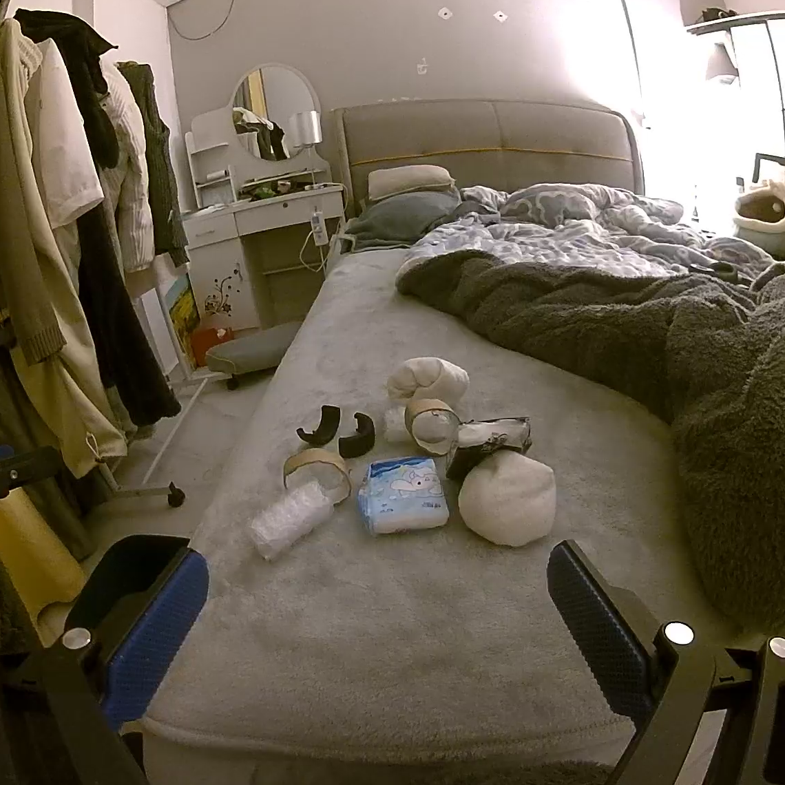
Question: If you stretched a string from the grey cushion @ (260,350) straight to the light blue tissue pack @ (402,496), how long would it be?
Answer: 139.4 cm.

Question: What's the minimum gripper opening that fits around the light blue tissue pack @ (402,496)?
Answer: 6.2 cm.

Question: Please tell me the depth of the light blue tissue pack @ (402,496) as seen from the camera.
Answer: 30.2 cm.

